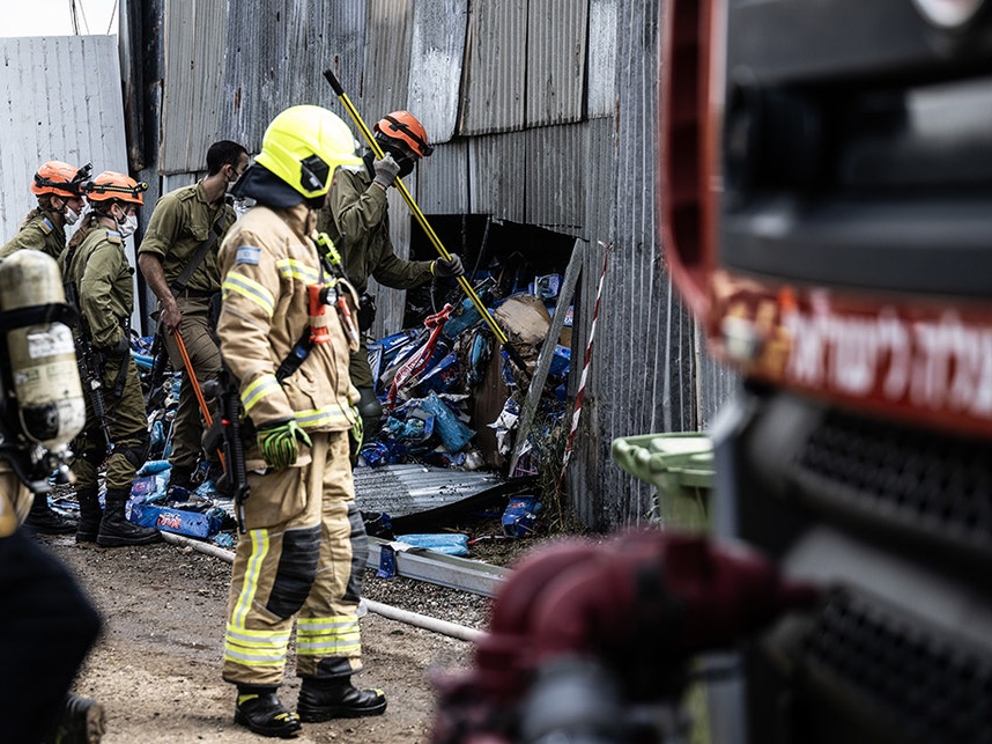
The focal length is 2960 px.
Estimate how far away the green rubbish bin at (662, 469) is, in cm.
583.2
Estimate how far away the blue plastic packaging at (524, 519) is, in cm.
1714.1
